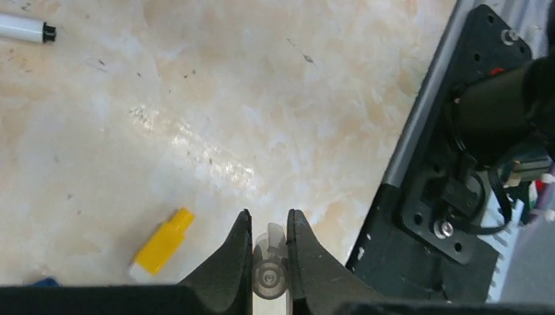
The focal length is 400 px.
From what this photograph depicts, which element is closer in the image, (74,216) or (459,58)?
(74,216)

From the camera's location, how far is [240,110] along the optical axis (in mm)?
232

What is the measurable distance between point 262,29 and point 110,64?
9.2 centimetres

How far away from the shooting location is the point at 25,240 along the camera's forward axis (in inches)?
7.01

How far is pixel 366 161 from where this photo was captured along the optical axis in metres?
0.27

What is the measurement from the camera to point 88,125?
19.6 centimetres

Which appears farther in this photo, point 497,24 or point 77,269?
point 497,24

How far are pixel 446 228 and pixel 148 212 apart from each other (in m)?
0.20

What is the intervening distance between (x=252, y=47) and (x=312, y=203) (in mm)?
101

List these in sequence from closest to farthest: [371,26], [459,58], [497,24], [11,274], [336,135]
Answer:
1. [11,274]
2. [336,135]
3. [371,26]
4. [459,58]
5. [497,24]

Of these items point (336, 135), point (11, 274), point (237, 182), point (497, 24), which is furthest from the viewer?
point (497, 24)

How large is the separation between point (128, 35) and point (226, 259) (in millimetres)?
158

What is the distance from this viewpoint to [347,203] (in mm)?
255

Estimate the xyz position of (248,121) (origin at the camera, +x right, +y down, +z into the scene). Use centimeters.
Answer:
(-1.7, -2.1, 23.3)

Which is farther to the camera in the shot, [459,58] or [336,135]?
[459,58]

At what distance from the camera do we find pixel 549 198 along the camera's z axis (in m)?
0.33

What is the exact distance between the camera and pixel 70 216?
0.614 ft

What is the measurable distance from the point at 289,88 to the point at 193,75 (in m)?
0.06

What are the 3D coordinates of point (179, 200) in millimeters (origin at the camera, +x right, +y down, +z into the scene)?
(-52, 23, 210)

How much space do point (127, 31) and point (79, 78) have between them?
0.04 metres

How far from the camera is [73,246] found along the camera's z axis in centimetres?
18.6

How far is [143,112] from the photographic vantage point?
208mm

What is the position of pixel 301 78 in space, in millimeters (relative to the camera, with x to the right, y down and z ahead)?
(15, -50, 252)
